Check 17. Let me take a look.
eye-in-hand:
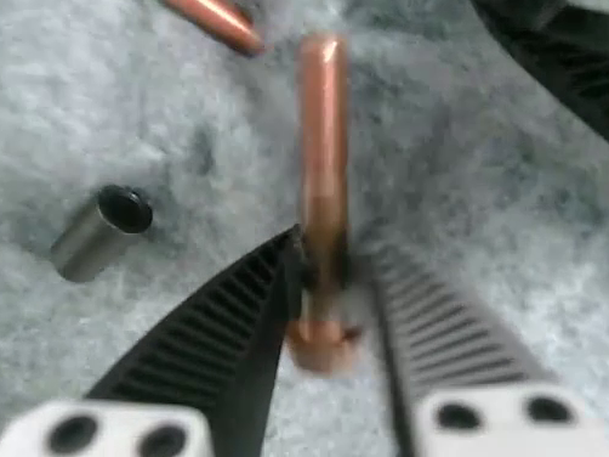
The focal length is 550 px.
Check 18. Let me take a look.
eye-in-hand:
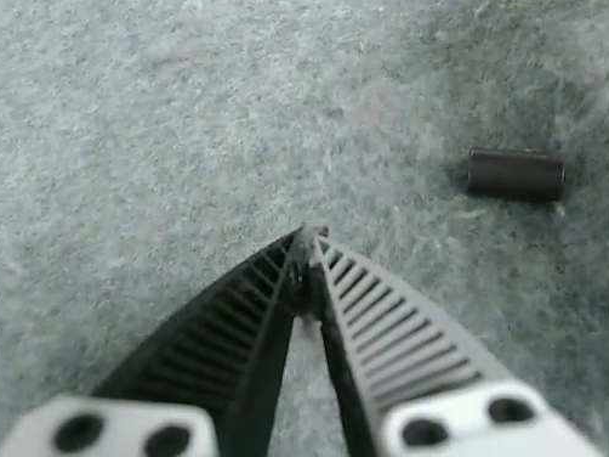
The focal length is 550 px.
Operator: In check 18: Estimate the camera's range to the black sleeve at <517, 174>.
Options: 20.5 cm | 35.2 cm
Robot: 20.5 cm
